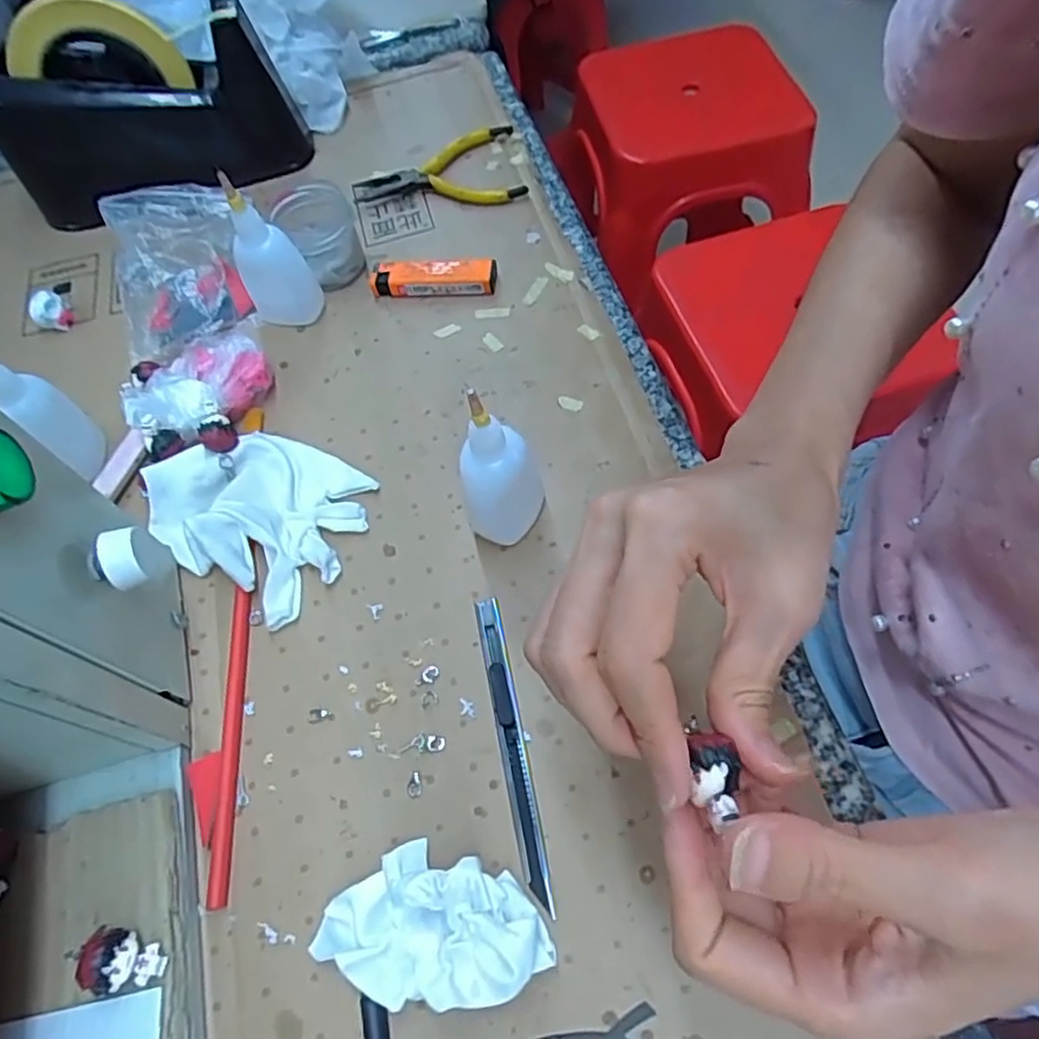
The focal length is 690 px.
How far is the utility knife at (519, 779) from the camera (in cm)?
30.6
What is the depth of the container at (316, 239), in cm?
45.1
